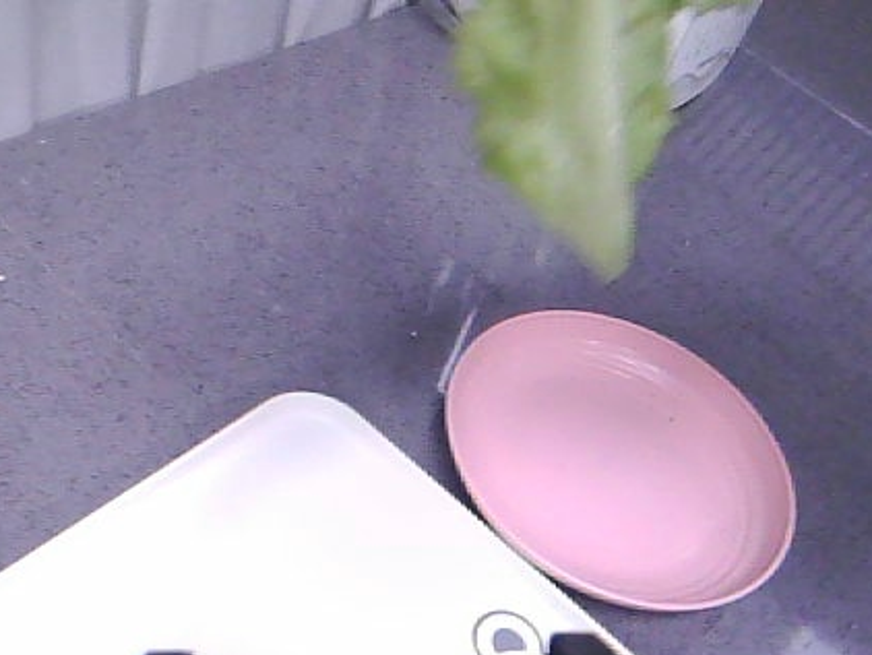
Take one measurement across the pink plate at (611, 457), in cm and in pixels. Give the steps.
Real size ≈ 19.8 cm
Edge pixels: (462, 357), (776, 567)
Apparent size = √((776 - 462)² + (567 - 357)²) = 378 px
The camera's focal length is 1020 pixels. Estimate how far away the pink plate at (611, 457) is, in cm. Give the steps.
Distance from the camera = focal length · real size / apparent size = 1020 · 19.8 / 378 = 53.4 cm
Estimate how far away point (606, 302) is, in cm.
67.0
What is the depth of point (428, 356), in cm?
60.3
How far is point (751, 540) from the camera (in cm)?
55.3
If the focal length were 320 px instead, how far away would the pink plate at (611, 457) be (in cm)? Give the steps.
Distance from the camera = focal length · real size / apparent size = 320 · 19.8 / 378 = 16.8 cm
